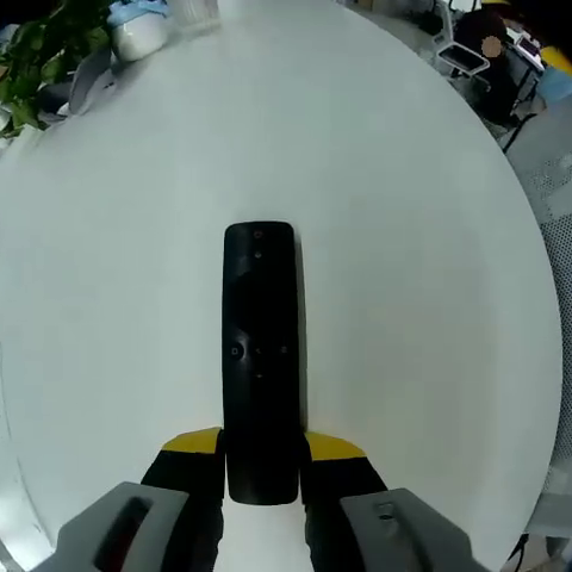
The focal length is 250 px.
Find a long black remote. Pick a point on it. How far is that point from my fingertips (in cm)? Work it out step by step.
Where the fingertips would meet: at (260, 402), depth ≈ 12.4 cm
Long black remote: at (259, 333), depth ≈ 11.3 cm
Ahead = object depth - fingertip depth = 11.3 - 12.4 = -1.1 cm
Right of the fingertips ≈ 0.0 cm
Down from the fingertips ≈ -3.8 cm
Distance = √(ahead² + right² + down²) = √((-1.1)² + 0.0² + (-3.8)²) = 4.0 cm
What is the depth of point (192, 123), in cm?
17.1
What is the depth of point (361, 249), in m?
0.136
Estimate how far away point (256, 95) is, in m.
0.169
